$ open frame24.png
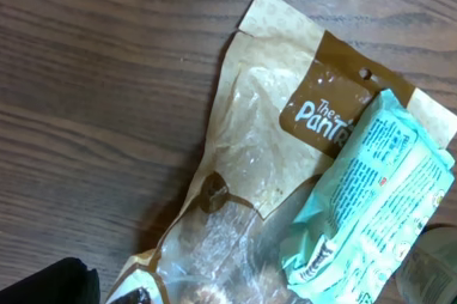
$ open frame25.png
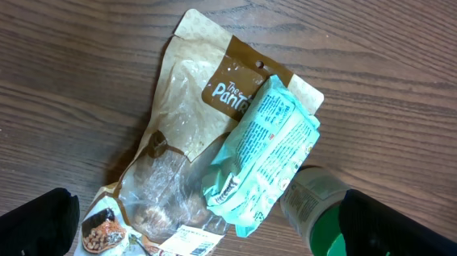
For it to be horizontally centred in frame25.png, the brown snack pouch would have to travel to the right.
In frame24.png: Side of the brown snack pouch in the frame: right.
